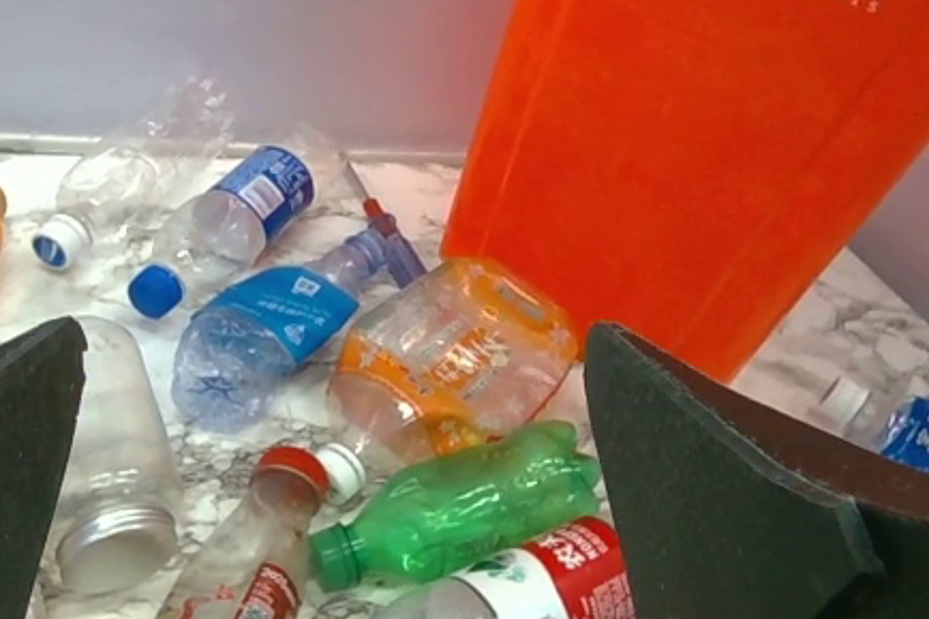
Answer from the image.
Which way, right or left in the camera's view, would the green bottle @ x=457, y=508 move if kicked on the side turned toward the blue-labelled bottle @ x=257, y=333? Answer: right
Panning a tight window horizontally from the green bottle @ x=457, y=508 toward the blue-labelled bottle @ x=257, y=333: is that a pan to the left or right? Answer: left
